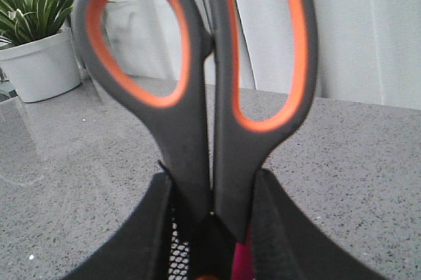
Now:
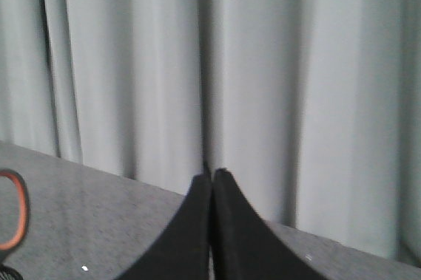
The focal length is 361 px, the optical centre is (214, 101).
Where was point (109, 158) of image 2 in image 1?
[286, 73]
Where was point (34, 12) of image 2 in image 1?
out of view
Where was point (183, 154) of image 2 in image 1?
[415, 41]
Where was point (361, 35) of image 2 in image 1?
out of view
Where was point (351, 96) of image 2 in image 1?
out of view
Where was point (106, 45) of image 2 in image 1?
out of view
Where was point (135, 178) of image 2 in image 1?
[324, 96]
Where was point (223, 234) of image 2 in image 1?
on the gripper
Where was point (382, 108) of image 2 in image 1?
out of view
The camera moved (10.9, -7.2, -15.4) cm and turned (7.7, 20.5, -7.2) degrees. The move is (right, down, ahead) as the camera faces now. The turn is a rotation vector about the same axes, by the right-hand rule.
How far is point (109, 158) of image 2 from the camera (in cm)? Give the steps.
Match in image 1: (286, 73)
Lens distortion: small
With the camera's turn undone = (286, 73) rotated by (-7.7, -20.5, 7.2) degrees = (155, 123)
Disparity in x = 155 - 109 = 46 px
Pixels from centre = 155 - 214 = -59 px
Depth = (focal length * move right - pixels from centre * move ahead) / disparity = (361 * 10.9 - (-59) * (-15.4)) / 46 = (3934.9 - 908.6) / 46 = 3026.3 / 46 = 65.8 cm
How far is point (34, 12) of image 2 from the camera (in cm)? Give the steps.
Match in image 1: out of view, so can't triangulate
Estimated depth: about 67.6 cm
